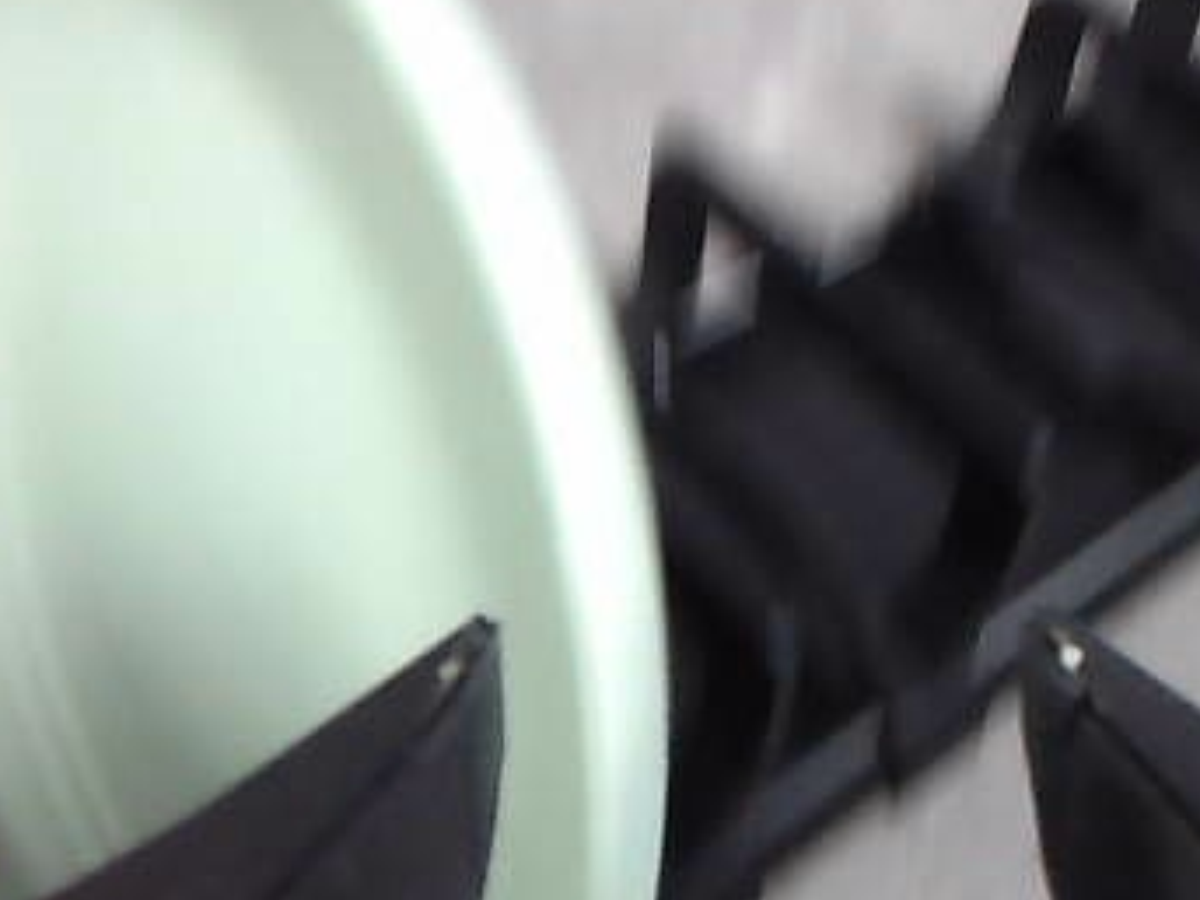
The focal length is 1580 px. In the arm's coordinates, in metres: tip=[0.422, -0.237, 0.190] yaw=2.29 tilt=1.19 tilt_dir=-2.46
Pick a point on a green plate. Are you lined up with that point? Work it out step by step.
Green plate: at (180, 306)
Going straight down, the gripper lands: below the picture
Gap right in the picture ≈ -0.078 m
Gap up in the picture ≈ 0.088 m
Picture right, in the arm's axes = (cos(yaw), sin(yaw)) = (cos(2.29), sin(2.29)) = (-0.659, 0.752)
Picture up, in the arm's axes = (-sin(yaw), cos(yaw)) = (-0.752, -0.659)
Move = gap right * picture right + gap up * picture up = -0.078 * (-0.659, 0.752) + 0.088 * (-0.752, -0.659) = (-0.015, -0.117) m
Goal = tip + move = (0.422, -0.237) + (-0.015, -0.117) = (0.407, -0.354) m
Distance to move = sqrt((-0.015)^2 + (-0.117)^2) = 0.118 m
Lined up (within 0.02 m)? 0.118 >= 0.02, so no
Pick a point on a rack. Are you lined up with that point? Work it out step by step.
Rack: at (1089, 306)
Going straight down, the gripper lands: below the picture
Gap right in the picture ≈ 0.089 m
Gap up in the picture ≈ 0.205 m
Picture right, in the arm's axes = (cos(yaw), sin(yaw)) = (cos(2.29), sin(2.29)) = (-0.659, 0.752)
Picture up, in the arm's axes = (-sin(yaw), cos(yaw)) = (-0.752, -0.659)
Move = gap right * picture right + gap up * picture up = 0.089 * (-0.659, 0.752) + 0.205 * (-0.752, -0.659) = (-0.213, -0.068) m
Goal = tip + move = (0.422, -0.237) + (-0.213, -0.068) = (0.209, -0.305) m
Distance to move = sqrt((-0.213)^2 + (-0.068)^2) = 0.224 m
Lined up (within 0.02 m)? 0.224 >= 0.02, so no
